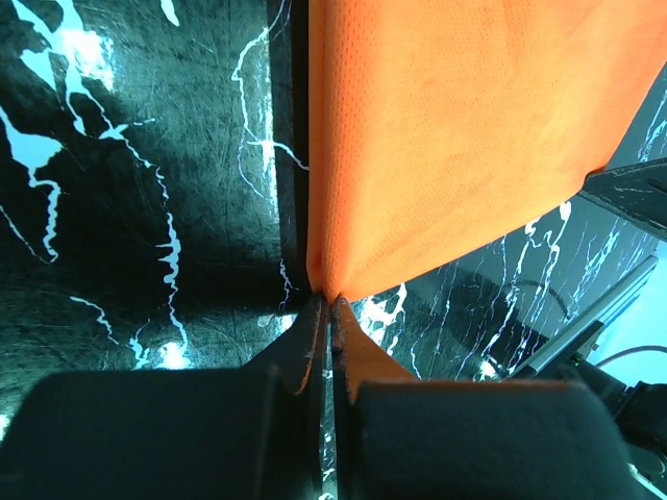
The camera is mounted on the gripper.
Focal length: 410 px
The distance from the camera to point column 478, row 131 is 0.151 m.
The distance from the camera to point column 238, row 66 is 0.096 m.
In this image, the depth of point column 424, row 104 is roughly 0.127 m.
The distance from the camera to point column 439, row 250 is 0.172 m.
